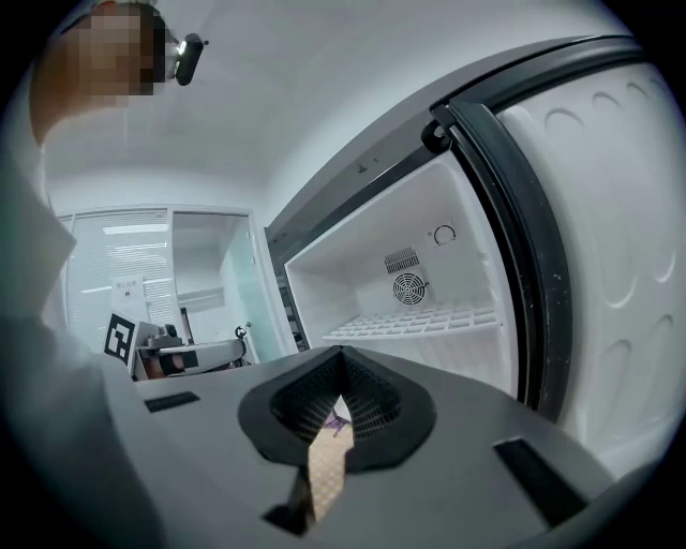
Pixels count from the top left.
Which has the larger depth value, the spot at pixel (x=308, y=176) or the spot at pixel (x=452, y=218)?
the spot at pixel (x=308, y=176)

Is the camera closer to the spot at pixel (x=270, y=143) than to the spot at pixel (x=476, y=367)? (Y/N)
N

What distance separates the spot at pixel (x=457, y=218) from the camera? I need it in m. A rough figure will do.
0.27 metres

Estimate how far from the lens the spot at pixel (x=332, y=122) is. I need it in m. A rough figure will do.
1.07 metres

